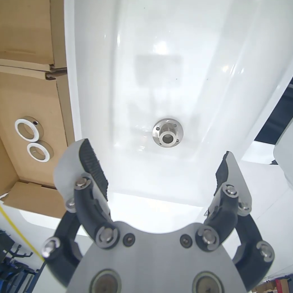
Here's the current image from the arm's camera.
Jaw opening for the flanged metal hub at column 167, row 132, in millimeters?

56 millimeters

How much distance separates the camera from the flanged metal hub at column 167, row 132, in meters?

0.224 meters

